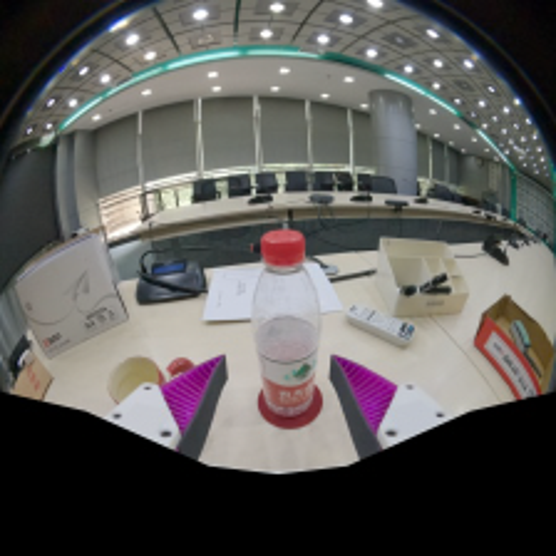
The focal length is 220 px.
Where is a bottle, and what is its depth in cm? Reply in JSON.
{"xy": [286, 326], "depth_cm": 16.7}
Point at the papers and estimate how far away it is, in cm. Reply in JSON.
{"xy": [229, 291], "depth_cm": 50.2}
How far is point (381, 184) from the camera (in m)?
2.842
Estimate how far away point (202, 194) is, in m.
4.011
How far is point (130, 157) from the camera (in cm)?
334.5
